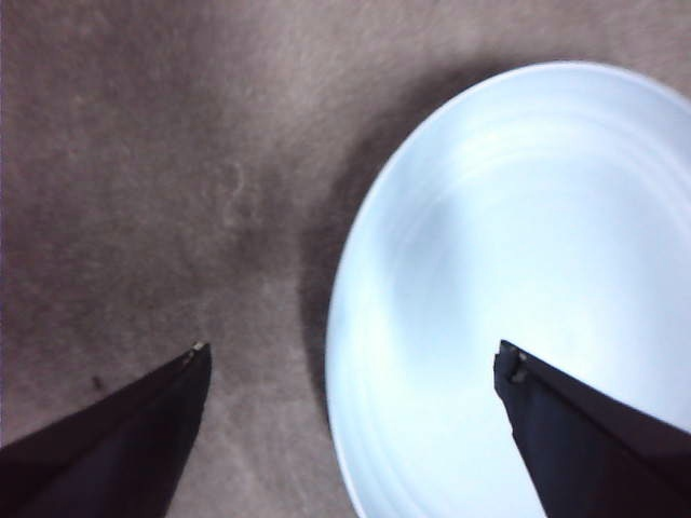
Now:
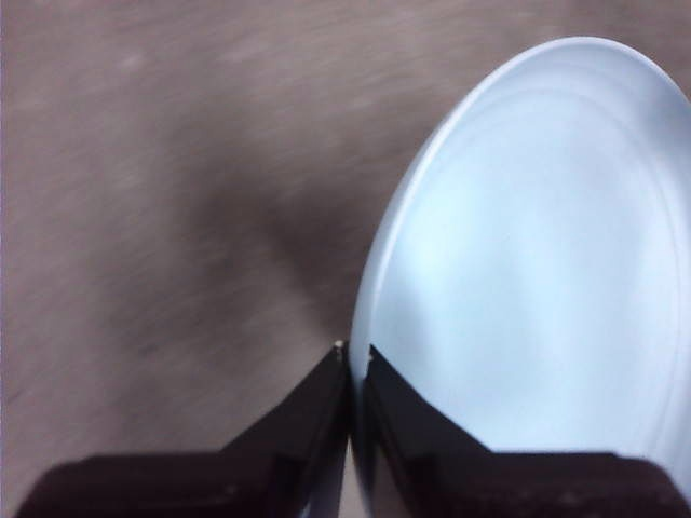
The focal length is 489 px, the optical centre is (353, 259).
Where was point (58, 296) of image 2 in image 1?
out of view
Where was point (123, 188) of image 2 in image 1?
[56, 39]
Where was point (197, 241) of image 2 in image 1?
[200, 182]
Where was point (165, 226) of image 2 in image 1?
[139, 139]
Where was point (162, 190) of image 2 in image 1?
[138, 62]
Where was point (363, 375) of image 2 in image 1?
on the gripper
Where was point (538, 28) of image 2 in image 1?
out of view
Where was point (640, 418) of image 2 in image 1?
out of view
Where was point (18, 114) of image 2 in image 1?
out of view
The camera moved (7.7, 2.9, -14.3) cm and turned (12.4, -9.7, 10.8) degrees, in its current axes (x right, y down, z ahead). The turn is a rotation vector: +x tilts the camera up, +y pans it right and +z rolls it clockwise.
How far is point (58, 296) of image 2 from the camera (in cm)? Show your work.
In image 1: out of view, so can't triangulate
Estimated depth ~ 29.6 cm
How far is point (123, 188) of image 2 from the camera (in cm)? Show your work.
In image 1: (56, 39)
Lens distortion: small
Without the rotation = (56, 39) rotated by (-12.4, 9.7, -10.8) degrees = (151, 212)
Disparity in x = 151 - 123 = 28 px
Pixels from centre = 151 - 353 = -202 px
Depth = (focal length * move right - pixels from centre * move ahead) / disparity = (489 * 7.7 - (-202) * (-14.3)) / 28 = (3765.3 - 2888.6) / 28 = 876.7 / 28 = 31.3 cm
